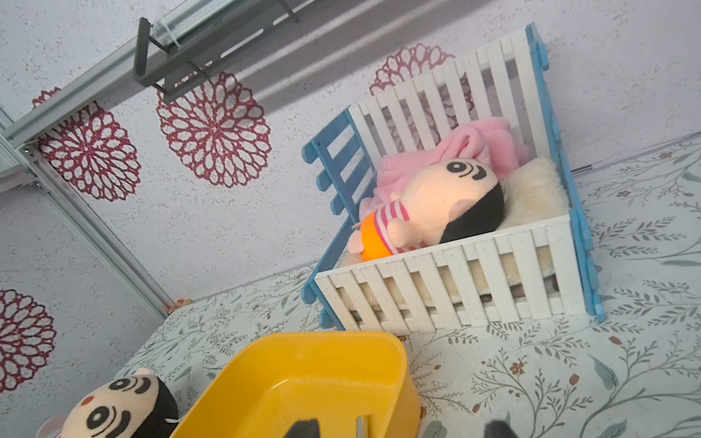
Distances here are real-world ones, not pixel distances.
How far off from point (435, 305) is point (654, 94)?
0.453 meters

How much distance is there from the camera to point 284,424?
1.273ft

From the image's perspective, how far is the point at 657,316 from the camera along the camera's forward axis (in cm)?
26.5

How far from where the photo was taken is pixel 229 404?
0.410 m

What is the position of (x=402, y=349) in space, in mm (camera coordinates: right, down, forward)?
(47, 107, 297)

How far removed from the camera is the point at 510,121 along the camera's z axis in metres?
0.491

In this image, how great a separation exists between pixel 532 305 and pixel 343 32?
466 mm

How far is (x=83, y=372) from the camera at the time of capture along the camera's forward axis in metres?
0.768

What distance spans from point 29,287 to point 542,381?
901mm

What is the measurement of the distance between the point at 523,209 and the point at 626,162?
0.252m

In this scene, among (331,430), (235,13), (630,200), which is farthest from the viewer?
(235,13)

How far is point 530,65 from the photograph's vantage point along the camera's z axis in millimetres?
448

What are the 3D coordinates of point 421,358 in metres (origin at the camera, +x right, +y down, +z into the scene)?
(0.078, 0.142, 0.366)

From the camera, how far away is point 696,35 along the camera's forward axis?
1.409 feet

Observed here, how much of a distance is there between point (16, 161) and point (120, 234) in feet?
0.677

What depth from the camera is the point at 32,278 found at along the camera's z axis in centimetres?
75.3

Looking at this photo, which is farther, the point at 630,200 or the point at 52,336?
the point at 52,336

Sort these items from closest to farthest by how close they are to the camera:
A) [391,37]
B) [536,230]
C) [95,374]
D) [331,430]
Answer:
[536,230], [331,430], [391,37], [95,374]

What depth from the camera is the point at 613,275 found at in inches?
12.58

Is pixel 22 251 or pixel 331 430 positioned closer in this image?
pixel 331 430

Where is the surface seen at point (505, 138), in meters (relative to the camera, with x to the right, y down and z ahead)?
(0.204, -0.098, 0.441)

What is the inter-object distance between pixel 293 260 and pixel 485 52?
524mm

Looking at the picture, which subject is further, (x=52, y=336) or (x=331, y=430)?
(x=52, y=336)
